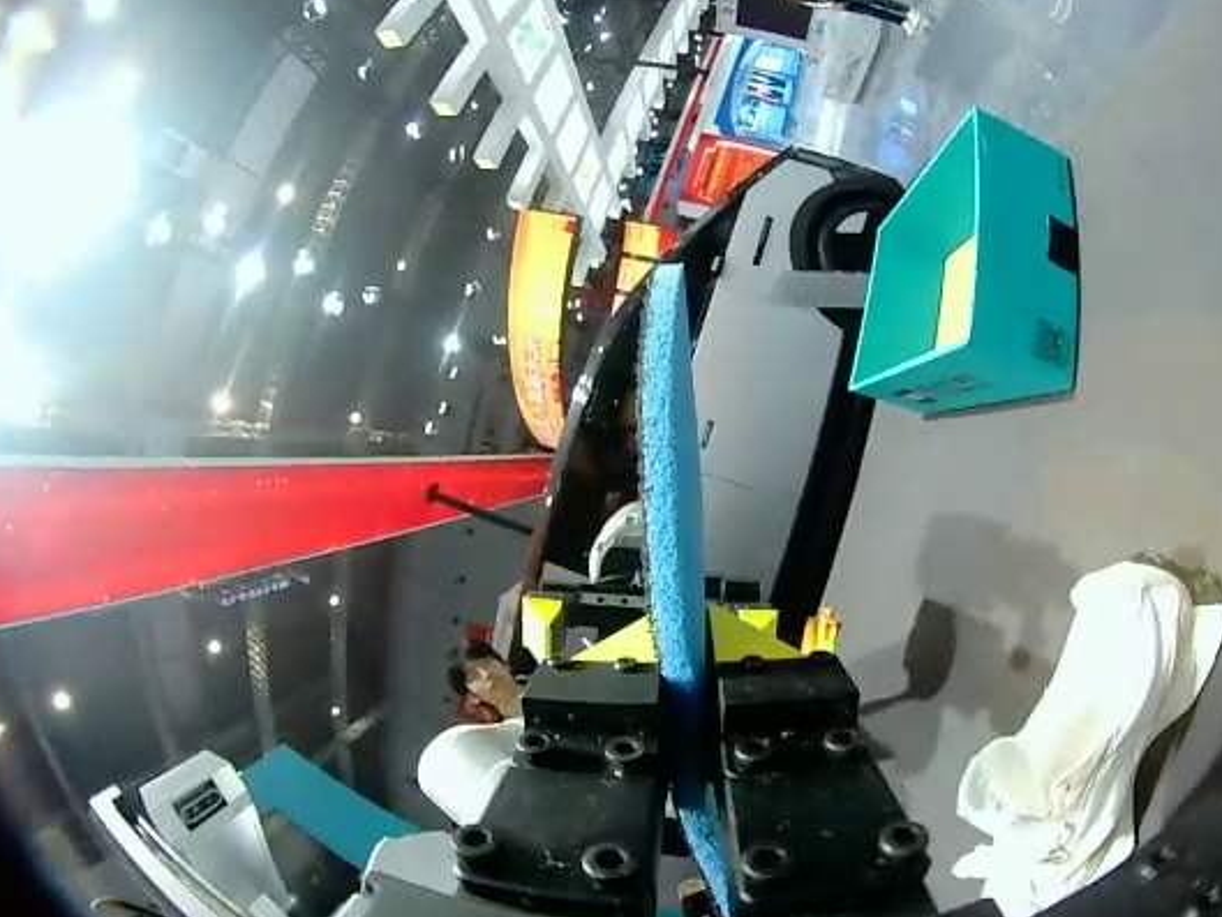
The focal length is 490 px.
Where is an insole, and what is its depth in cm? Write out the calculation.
Position in the image: (673, 550)
Edges: (650, 606), (706, 602)
Apparent size = sqrt((706 - 650)^2 + (606 - 602)^2) = 56 px
Actual size: about 1.1 cm
Depth = focal length * actual size / apparent size = 490 * 1.1 / 56 = 9.6 cm
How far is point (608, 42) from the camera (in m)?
6.706
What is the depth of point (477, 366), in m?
7.087
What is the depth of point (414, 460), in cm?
617.7
